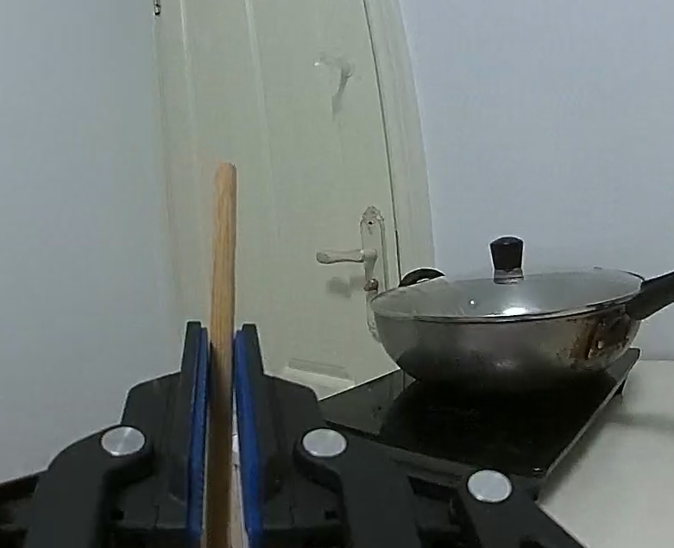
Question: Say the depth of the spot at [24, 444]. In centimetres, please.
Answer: 130.2

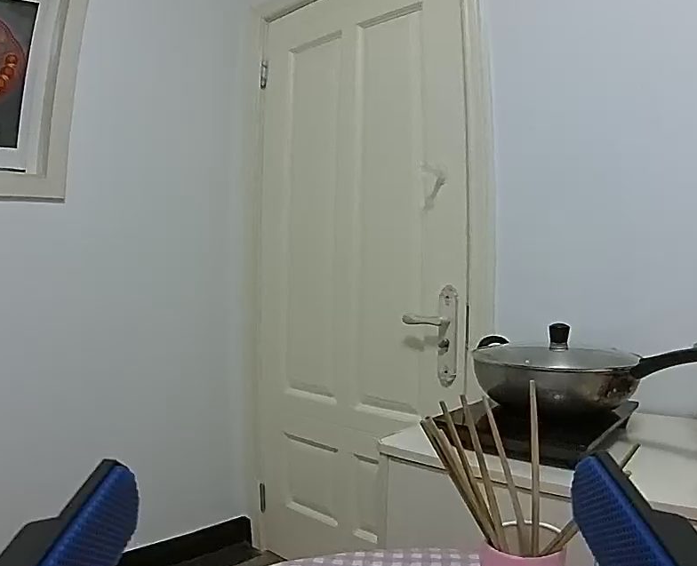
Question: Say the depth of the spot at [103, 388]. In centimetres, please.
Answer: 156.9

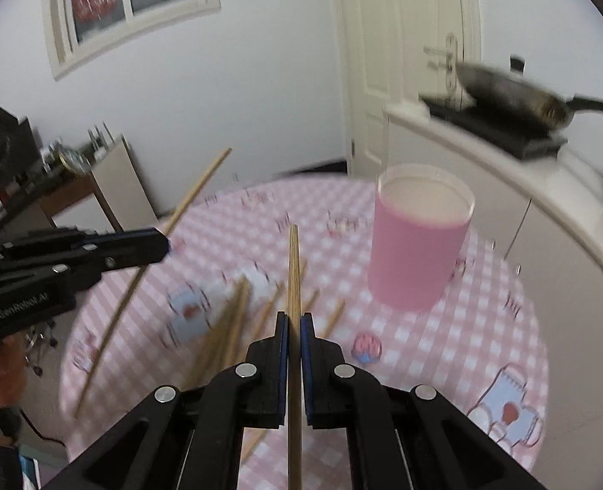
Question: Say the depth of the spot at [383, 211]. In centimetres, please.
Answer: 17.8

